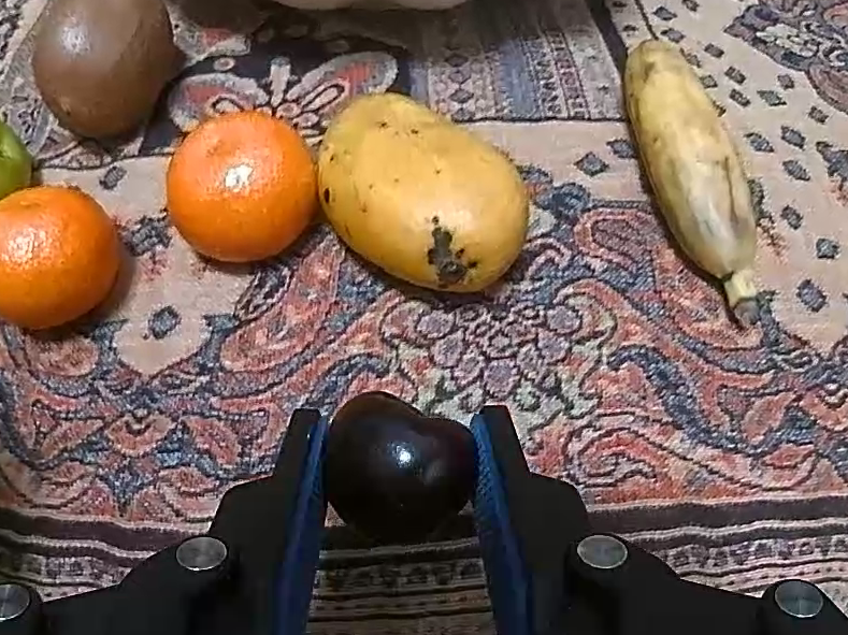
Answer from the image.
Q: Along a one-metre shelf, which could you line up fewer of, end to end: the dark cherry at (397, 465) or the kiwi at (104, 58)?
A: the kiwi
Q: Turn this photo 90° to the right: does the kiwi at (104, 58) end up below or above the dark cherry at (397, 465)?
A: above
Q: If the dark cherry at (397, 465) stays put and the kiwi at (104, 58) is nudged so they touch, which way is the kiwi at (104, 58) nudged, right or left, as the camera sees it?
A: right
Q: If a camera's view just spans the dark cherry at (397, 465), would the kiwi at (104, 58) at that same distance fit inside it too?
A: no
